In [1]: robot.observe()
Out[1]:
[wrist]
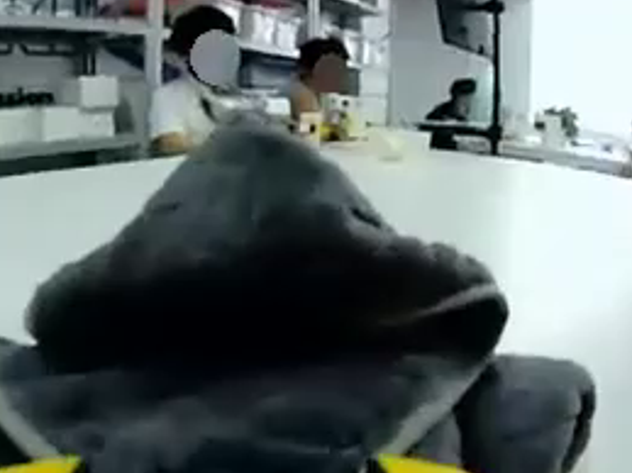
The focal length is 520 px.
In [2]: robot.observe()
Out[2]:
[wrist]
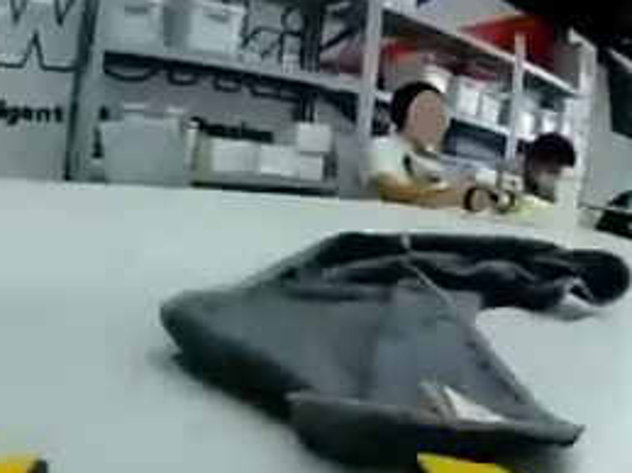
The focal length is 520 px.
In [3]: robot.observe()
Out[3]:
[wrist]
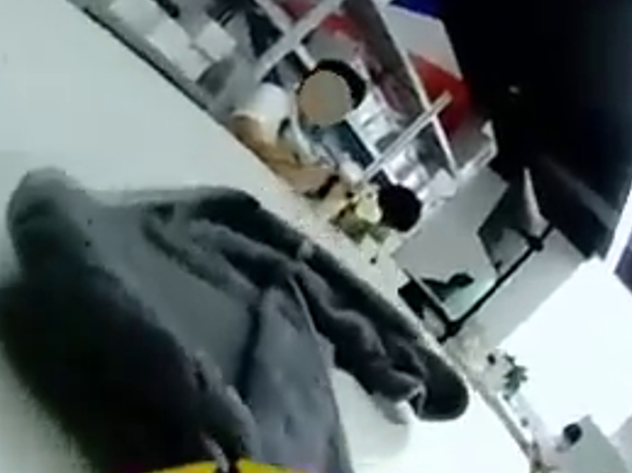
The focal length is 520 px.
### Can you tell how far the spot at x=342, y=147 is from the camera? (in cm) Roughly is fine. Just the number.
431

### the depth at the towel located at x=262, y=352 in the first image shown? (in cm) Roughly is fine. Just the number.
15

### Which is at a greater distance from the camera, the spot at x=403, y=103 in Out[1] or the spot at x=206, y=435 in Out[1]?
spot at x=403, y=103 in Out[1]

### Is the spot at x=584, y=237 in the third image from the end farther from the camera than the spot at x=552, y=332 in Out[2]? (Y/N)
Y

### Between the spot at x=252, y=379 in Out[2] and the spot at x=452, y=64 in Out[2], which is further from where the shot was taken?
spot at x=452, y=64 in Out[2]

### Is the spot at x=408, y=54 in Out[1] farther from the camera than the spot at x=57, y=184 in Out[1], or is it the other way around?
spot at x=408, y=54 in Out[1]

